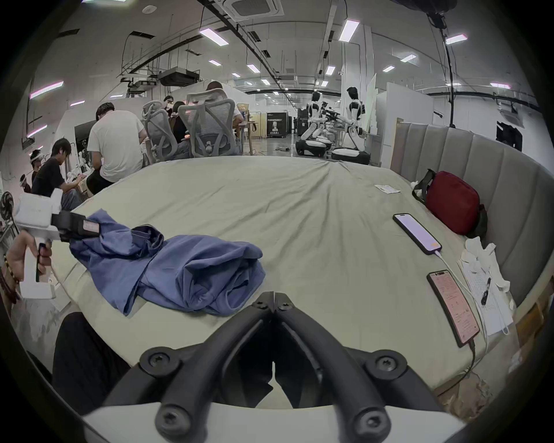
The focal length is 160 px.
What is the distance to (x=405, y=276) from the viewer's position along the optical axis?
0.228m

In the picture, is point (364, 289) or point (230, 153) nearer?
point (364, 289)

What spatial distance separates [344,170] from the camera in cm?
78.8

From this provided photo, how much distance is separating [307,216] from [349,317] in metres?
0.254

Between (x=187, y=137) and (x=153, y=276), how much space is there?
1.948 meters

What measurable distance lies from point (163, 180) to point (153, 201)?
27.3 cm

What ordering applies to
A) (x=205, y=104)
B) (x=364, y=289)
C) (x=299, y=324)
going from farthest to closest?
(x=205, y=104) > (x=364, y=289) > (x=299, y=324)

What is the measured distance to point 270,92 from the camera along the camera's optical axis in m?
5.595

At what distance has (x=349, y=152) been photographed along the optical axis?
257.9 cm

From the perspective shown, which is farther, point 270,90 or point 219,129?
point 270,90

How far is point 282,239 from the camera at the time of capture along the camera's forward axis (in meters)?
0.317

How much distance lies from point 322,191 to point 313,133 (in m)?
3.648

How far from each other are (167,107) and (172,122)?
214 mm

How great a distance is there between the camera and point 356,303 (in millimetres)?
198

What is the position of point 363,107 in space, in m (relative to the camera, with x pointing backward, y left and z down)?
(-2.114, -1.471, -1.962)

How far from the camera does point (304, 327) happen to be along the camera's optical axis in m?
0.067

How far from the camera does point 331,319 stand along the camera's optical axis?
18.1 centimetres

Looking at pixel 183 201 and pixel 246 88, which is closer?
pixel 183 201

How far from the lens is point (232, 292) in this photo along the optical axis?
199 millimetres

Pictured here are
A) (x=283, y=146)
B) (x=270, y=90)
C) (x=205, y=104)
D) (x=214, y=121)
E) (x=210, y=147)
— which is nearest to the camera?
(x=205, y=104)

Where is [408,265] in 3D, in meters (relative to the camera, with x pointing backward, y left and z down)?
(-0.249, -0.258, 0.086)

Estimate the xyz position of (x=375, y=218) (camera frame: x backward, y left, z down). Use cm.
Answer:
(-39.2, -26.6, -0.9)

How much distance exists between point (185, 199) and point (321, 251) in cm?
43.5
